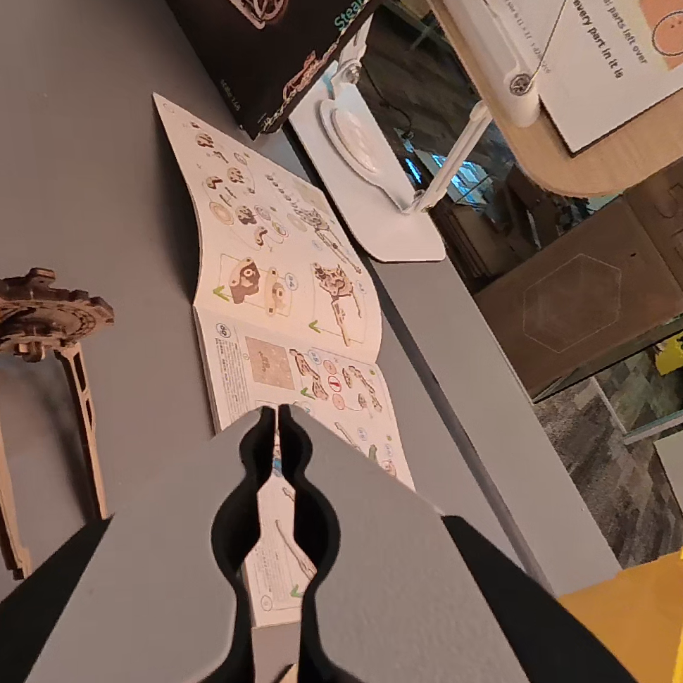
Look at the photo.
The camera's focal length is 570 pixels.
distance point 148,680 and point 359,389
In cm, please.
28.6 centimetres
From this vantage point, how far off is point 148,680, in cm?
6.0 centimetres
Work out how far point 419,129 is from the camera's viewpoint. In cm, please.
385.1 centimetres
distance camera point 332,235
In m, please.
0.402 metres
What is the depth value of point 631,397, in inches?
177.7 inches
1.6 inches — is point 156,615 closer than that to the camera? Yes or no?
no
